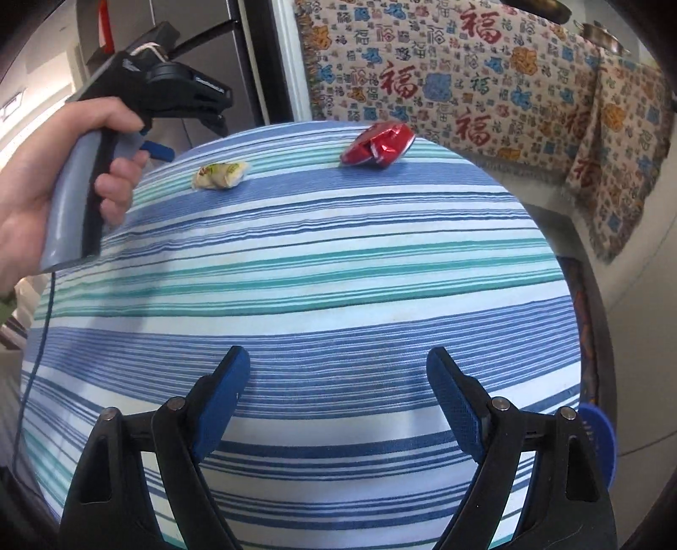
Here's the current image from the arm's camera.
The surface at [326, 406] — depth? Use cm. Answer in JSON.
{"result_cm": 13}
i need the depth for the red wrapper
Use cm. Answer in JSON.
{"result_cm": 23}
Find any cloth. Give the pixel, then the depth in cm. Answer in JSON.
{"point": [296, 275], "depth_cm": 19}
